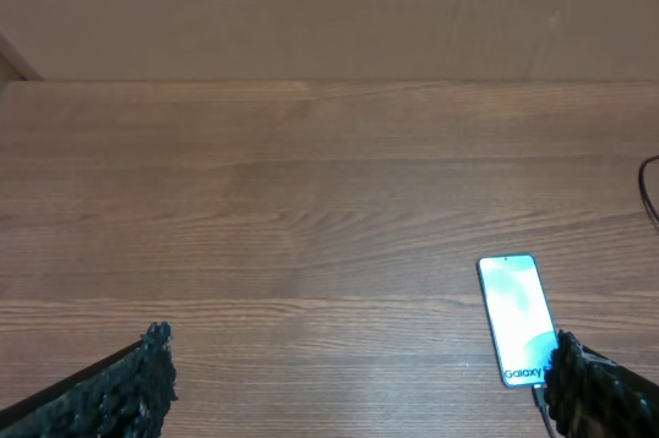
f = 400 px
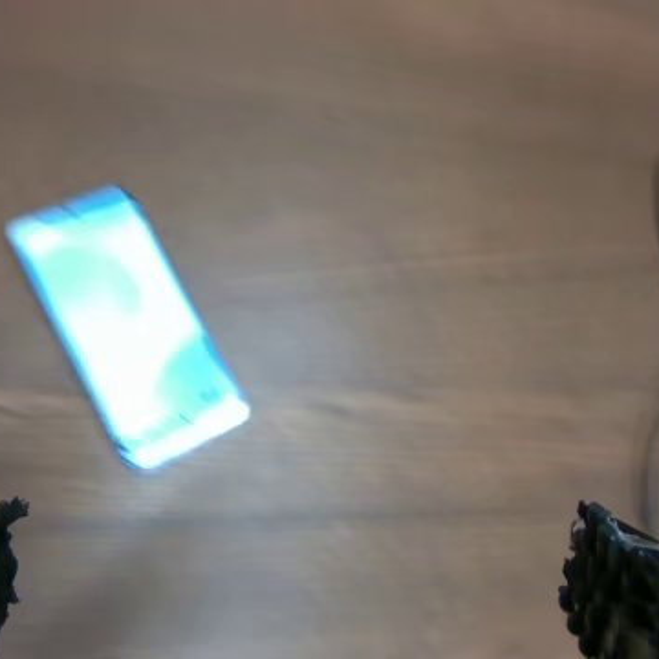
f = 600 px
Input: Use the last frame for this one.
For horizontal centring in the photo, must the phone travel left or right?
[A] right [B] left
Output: A
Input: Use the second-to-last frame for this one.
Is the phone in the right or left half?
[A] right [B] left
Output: A
